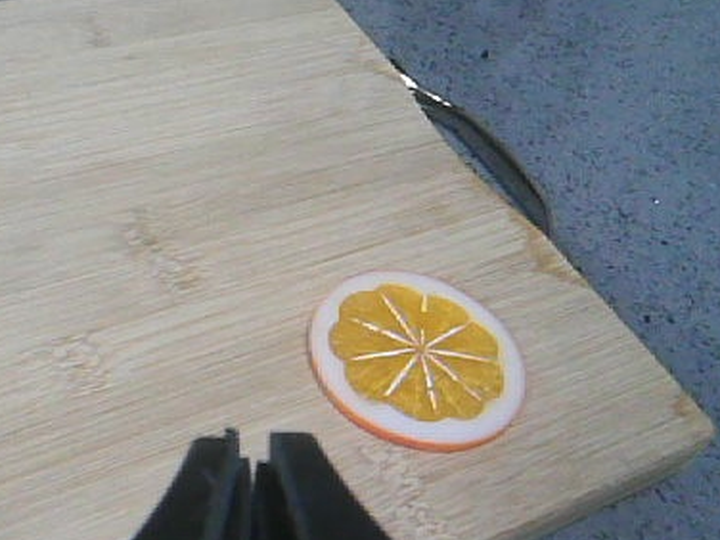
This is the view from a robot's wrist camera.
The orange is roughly 0.058 meters across.
